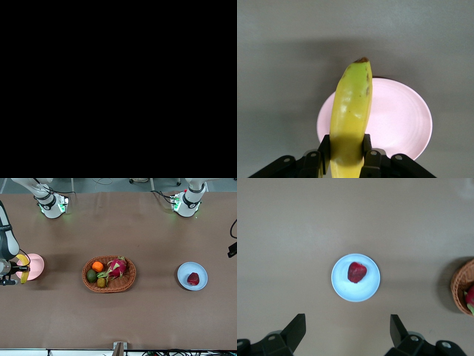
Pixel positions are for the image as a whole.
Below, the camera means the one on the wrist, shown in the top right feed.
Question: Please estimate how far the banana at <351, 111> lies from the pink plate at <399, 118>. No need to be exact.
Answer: ~0.16 m.

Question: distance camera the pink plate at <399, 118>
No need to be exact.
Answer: ~0.26 m.

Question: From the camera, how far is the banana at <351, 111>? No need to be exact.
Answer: ~0.12 m.

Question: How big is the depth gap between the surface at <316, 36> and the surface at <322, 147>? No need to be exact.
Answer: ~0.09 m.

